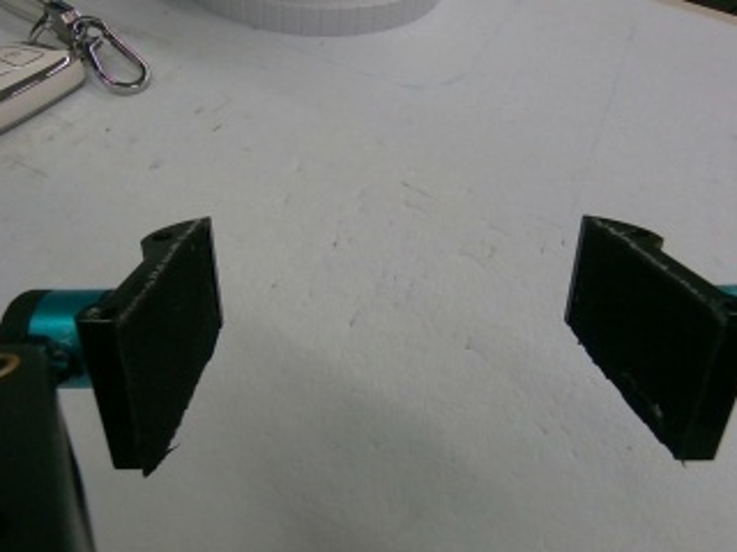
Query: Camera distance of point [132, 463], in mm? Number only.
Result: 74
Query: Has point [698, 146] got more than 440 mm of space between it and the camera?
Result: no
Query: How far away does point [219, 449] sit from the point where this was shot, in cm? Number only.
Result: 13.2
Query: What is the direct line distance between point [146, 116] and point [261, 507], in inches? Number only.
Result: 6.7
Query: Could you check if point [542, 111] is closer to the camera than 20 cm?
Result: no
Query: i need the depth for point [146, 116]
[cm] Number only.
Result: 21.2
